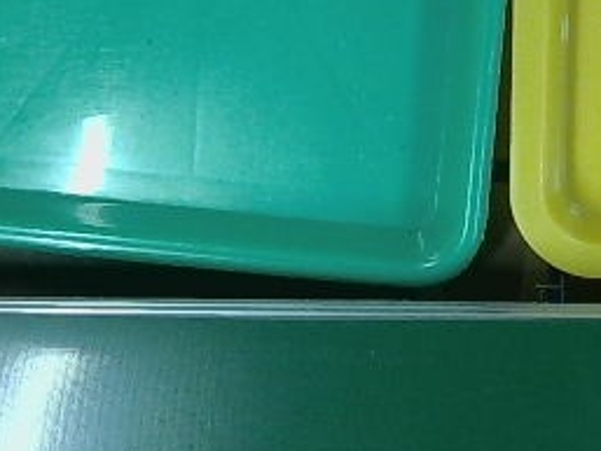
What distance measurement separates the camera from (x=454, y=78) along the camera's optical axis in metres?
0.448

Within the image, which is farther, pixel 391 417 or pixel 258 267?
pixel 258 267

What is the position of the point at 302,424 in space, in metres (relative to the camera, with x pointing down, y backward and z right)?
(0.075, -0.417, 0.001)

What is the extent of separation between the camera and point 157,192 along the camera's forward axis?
0.480m

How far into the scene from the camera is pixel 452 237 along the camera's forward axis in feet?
1.447

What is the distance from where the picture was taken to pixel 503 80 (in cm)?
44.4

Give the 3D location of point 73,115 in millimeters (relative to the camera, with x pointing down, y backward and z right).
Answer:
(-47, -480, -96)

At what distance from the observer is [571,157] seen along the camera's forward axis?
0.455m

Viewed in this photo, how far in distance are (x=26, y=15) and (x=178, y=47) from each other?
6.5 centimetres

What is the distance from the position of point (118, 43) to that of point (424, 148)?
13.7 cm

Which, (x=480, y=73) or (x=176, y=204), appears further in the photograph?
(x=176, y=204)

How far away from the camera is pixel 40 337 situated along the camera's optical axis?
1.400 feet

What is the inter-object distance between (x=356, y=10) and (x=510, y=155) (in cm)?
9.1

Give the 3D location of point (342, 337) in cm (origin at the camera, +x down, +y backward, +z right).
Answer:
(4.2, -41.1, 1.6)

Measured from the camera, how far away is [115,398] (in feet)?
1.398

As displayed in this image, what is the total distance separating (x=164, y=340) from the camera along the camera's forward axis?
420 millimetres

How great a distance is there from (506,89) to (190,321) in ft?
0.519

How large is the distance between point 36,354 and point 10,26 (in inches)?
5.64

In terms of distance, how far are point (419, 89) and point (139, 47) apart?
12.1cm

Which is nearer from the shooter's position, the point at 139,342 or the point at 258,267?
the point at 139,342

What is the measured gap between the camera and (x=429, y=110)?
1.504 ft
